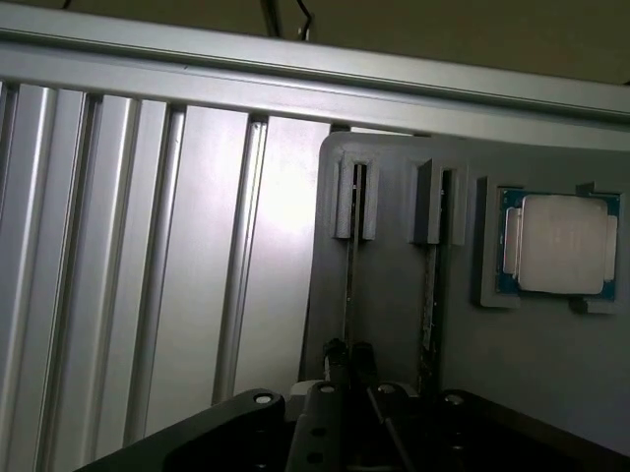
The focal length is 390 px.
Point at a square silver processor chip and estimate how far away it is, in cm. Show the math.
Location: (561, 236)
Opposite edges: (505, 241), (615, 247)
Size in the image = sqrt((615 - 505)**2 + (247 - 241)**2) = 110 px
Actual size ~ 5.0 cm
Depth = focal length * actual size / size in the image = 390 * 5.0 / 110 = 17.7 cm
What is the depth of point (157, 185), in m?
0.187
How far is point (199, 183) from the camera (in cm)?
18.7
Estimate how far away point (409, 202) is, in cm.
18.1
